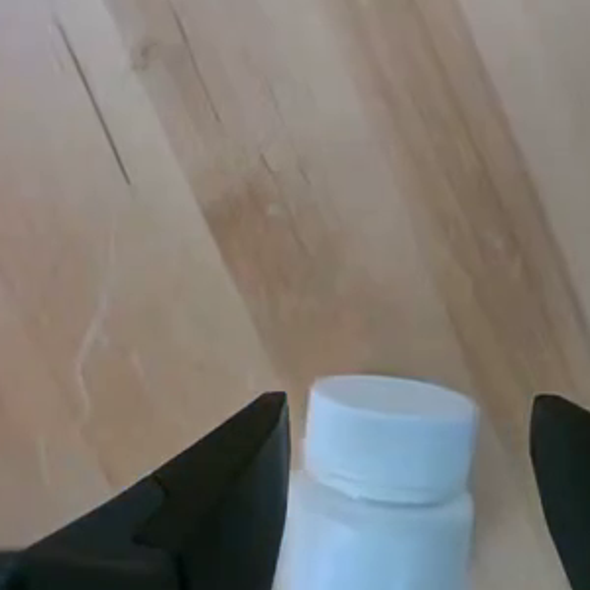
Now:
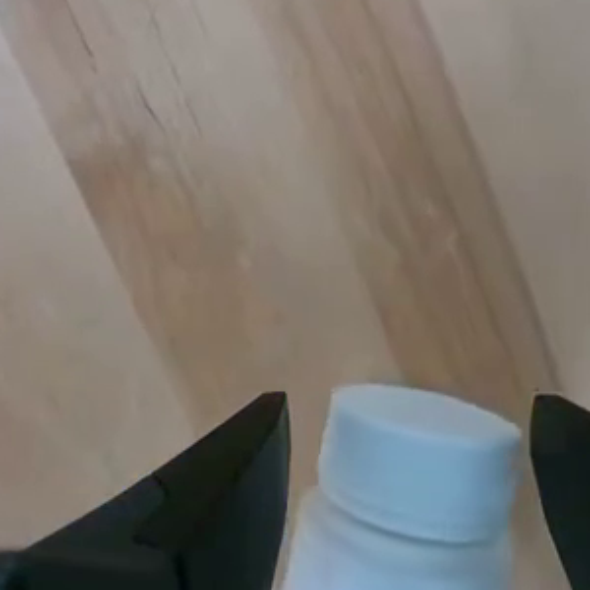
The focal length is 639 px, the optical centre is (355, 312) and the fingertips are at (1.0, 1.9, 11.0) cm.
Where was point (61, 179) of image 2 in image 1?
[197, 223]
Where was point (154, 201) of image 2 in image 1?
[270, 239]
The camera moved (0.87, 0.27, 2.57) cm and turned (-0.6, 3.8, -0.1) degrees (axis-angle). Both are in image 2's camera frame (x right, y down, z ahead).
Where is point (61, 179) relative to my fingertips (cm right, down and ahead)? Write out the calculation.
In image 1: (197, 223)
Lens distortion: small
With the camera's turn undone = (197, 223) rotated by (0.6, -3.8, 0.1) degrees = (151, 214)
Parallax in x = 151 − 61 = 90 px
Pixels from centre = 151 − 355 = -204 px
Depth = (focal length × move right − pixels from centre × move ahead) ÷ parallax = (639 × 0.87 − (-204) × 2.57) ÷ 90 = (555.93 − (-524.28)) ÷ 90 = 1080.21 ÷ 90 = 12.0 cm
Right of the camera = (x − centre x) × depth ÷ focal length = (61 − 355) × 12.0 ÷ 639 = -5.5 cm
Down from the camera = (y − centre y) × depth ÷ focal length = (179 − 312) × 12.0 ÷ 639 = -2.5 cm
From the fingertips = (right, down, depth) − fingertips = (-5.5, -2.5, 12.0) − (1.0, 1.9, 11.0) = (-6.5, -4.4, 1.0) cm
Between the fingers? no
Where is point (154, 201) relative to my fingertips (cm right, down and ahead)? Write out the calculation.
In image 1: (270, 239)
Lens distortion: small
With the camera's turn undone = (270, 239) rotated by (0.6, -3.8, 0.1) degrees = (226, 231)
Parallax in x = 226 − 154 = 72 px
Pixels from centre = 226 − 355 = -129 px
Depth = (focal length × move right − pixels from centre × move ahead) ÷ parallax = (639 × 0.87 − (-129) × 2.57) ÷ 72 = (555.93 − (-331.53)) ÷ 72 = 887.46 ÷ 72 = 12.3 cm
Right of the camera = (x − centre x) × depth ÷ focal length = (154 − 355) × 12.3 ÷ 639 = -3.9 cm
Down from the camera = (y − centre y) × depth ÷ focal length = (201 − 312) × 12.3 ÷ 639 = -2.1 cm
From the fingertips = (right, down, depth) − fingertips = (-3.9, -2.1, 12.3) − (1.0, 1.9, 11.0) = (-4.9, -4.0, 1.3) cm
Between the fingers? no
